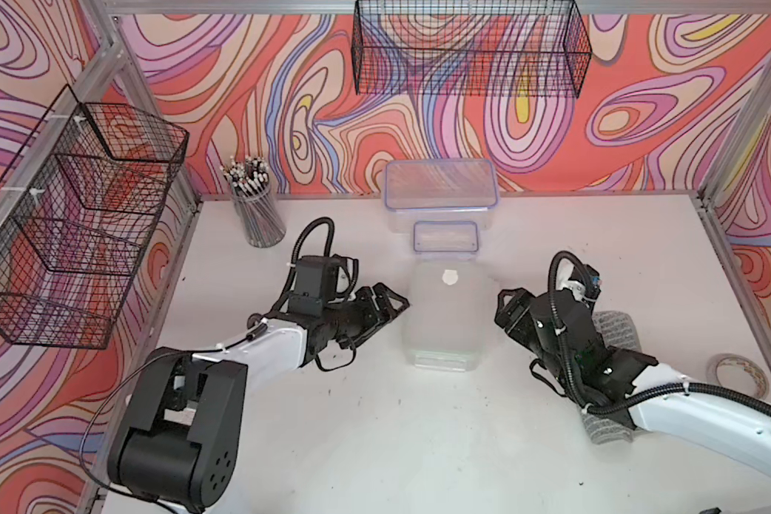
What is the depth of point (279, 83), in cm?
105.1
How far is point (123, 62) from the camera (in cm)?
95.9
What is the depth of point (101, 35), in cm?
92.9
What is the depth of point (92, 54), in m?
0.912
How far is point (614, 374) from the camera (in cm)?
62.2
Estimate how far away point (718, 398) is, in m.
0.534
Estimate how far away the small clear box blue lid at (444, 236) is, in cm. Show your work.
Real size ~ 14.0 cm
Edges: (411, 236), (478, 236)
Size in pixels = 478 - 411 = 67 px
Focal length ~ 540 px
Depth = focal length * real size / size in pixels = 540 * 14.0 / 67 = 112.8 cm
